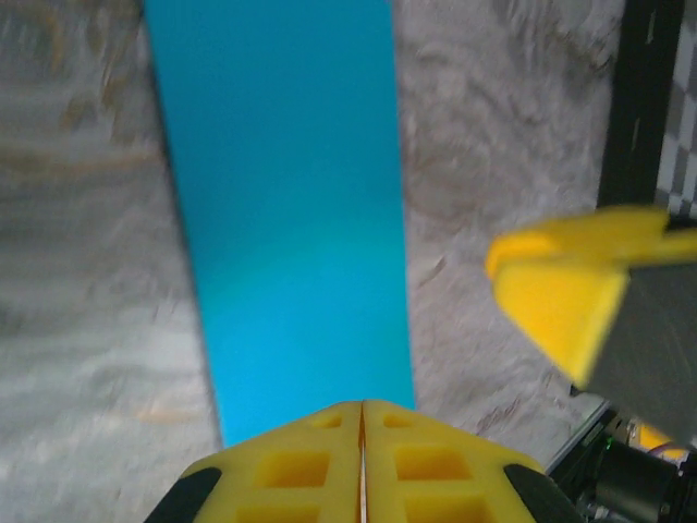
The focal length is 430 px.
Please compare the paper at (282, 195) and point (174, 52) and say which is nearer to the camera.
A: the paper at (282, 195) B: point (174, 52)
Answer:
B
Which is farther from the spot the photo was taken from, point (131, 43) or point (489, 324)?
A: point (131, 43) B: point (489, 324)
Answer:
B
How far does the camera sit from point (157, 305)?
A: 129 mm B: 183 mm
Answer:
A
